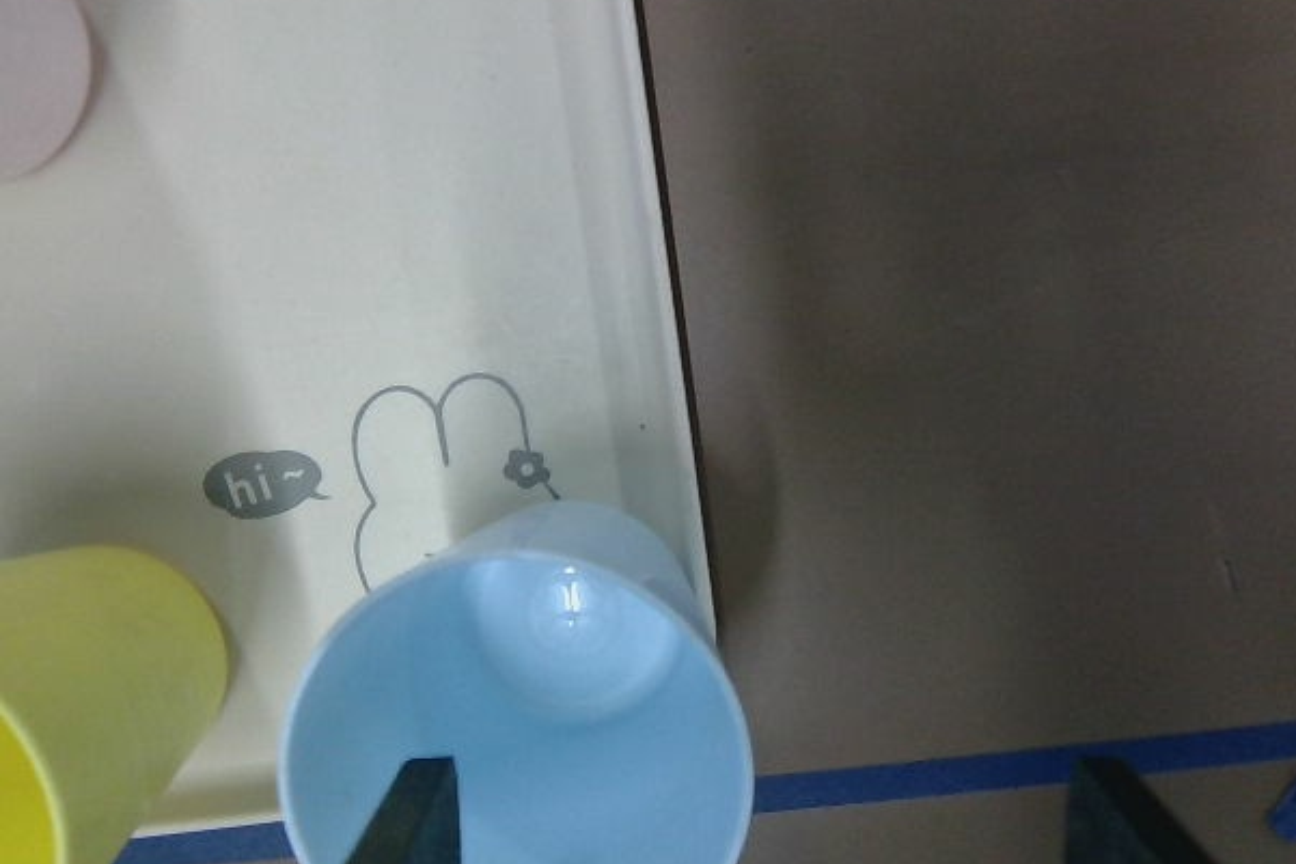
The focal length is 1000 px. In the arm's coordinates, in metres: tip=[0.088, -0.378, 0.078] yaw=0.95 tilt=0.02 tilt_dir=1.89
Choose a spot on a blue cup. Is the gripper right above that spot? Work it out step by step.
Blue cup: pixel (544, 653)
Where the gripper would land: (744, 615)
Error right in the image ≈ -0.049 m
Error up in the image ≈ -0.008 m
Image right, in the arm's axes = (cos(yaw), sin(yaw)) = (cos(0.95), sin(0.95)) = (0.582, 0.813)
Image up, in the arm's axes = (-sin(yaw), cos(yaw)) = (-0.813, 0.582)
Move = error right · image right + error up · image up = -0.049 · (0.582, 0.813) + (-0.008) · (-0.813, 0.582) = (-0.022, -0.044) m
Target = tip + move = (0.088, -0.378) + (-0.022, -0.044) = (0.066, -0.422) m
Length of the move = √((-0.022)² + (-0.044)²) = 0.049 m
Lined up (within 0.02 m)? 0.049 ≥ 0.02, so no
